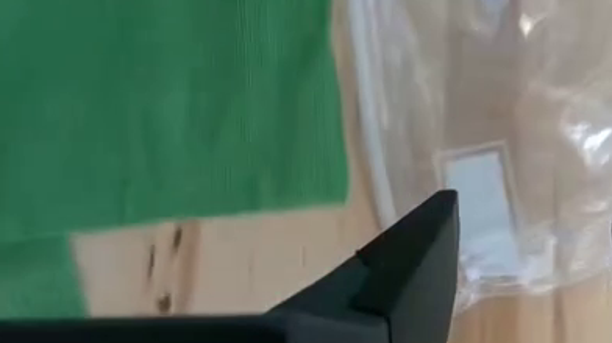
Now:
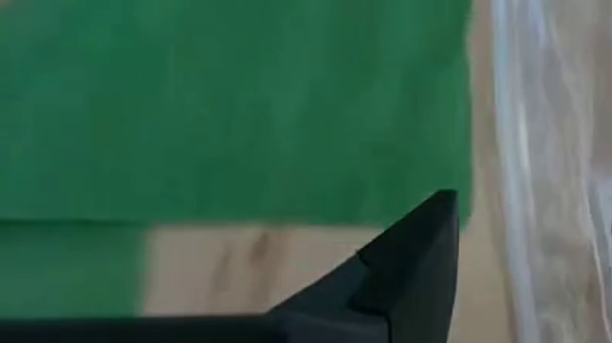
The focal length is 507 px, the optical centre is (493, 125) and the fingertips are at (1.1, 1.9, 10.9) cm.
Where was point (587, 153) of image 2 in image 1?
[437, 140]
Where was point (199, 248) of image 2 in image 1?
[123, 246]
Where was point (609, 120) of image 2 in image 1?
[456, 111]
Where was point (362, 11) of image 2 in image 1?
[226, 9]
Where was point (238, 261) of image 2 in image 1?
[160, 251]
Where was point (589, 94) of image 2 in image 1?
[440, 86]
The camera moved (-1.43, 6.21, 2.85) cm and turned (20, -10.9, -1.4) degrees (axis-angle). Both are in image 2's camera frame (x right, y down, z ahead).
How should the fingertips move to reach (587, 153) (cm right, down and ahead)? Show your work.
Same point in image 1: (437, 140)
Lens distortion: small
With the camera's turn undone = (437, 140) rotated by (-20, 10.9, 1.4) degrees = (532, 327)
Parallax in y = 327 - 153 = 174 px
Pixels from centre = 327 - 125 = 202 px
Depth = (focal length × move down - pixels from centre × move ahead) / parallax = (507 × 6.21 - 202 × 2.85) / 174 = (3148.47 - 575.7) / 174 = 2572.77 / 174 = 14.8 cm
Right of the camera = (x - centre x) × depth / focal length = (587 - 493) × 14.8 / 507 = 2.7 cm
Down from the camera = (y - centre y) × depth / focal length = (153 - 125) × 14.8 / 507 = 0.8 cm
From the fingertips = (right, down, depth) - fingertips = (2.7, 0.8, 14.8) - (1.1, 1.9, 10.9) = (1.6, -1.1, 3.9) cm
Between the fingers? no
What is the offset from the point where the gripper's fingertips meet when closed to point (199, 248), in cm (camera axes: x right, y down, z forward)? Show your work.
Same point in image 1: (123, 246)
Lens distortion: small
With the camera's turn undone = (123, 246) rotated by (-20, 10.9, 1.4) degrees = (209, 422)
Parallax in y = 422 - 248 = 174 px
Pixels from centre = 422 - 125 = 297 px
Depth = (focal length × move down - pixels from centre × move ahead) / parallax = (507 × 6.21 - 297 × 2.85) / 174 = (3148.47 - 846.45) / 174 = 2302.02 / 174 = 13.2 cm
Right of the camera ≈ -7.8 cm
Down from the camera ≈ 3.3 cm
From the fingertips = (right, down, depth) - fingertips = (-7.8, 3.3, 13.2) - (1.1, 1.9, 10.9) = (-8.9, 1.4, 2.3) cm
Between the fingers? no
